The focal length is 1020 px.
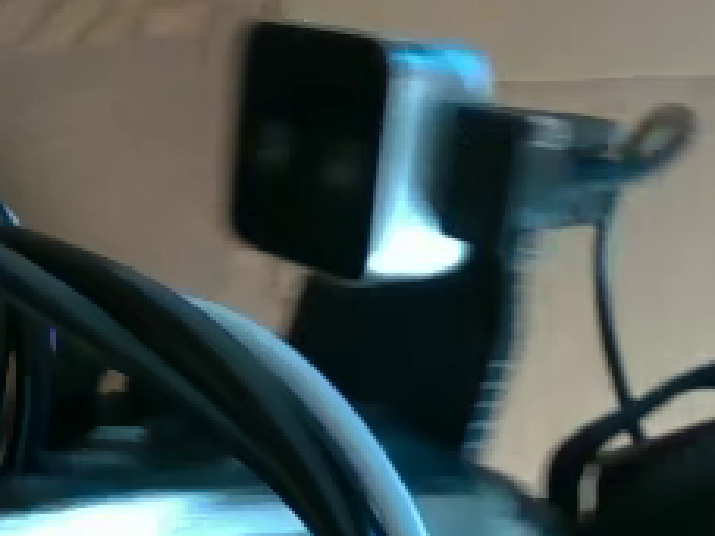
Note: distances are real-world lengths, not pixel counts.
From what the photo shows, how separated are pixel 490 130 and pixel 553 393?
78.1 cm

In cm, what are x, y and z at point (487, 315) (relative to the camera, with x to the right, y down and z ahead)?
(2.3, 0.8, 17.7)

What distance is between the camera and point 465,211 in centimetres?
17.1

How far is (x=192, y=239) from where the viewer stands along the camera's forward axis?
69.1 cm

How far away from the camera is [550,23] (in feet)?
2.73

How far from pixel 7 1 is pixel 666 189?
0.56 metres

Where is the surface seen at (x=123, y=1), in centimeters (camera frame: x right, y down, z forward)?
(-13.3, -15.2, 60.0)

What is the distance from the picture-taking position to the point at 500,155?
0.17 meters

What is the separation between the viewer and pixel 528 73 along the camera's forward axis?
847 mm

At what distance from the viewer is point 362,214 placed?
17.1 cm

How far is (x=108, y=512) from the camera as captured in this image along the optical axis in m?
0.11

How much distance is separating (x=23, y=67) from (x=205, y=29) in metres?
0.24

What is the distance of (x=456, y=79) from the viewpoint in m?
0.17

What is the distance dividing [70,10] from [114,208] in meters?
0.11

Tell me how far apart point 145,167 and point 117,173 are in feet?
0.11

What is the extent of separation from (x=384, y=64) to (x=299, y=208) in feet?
0.10

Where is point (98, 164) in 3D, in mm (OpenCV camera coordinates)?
(-140, -56, 569)

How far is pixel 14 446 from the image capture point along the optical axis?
0.17m
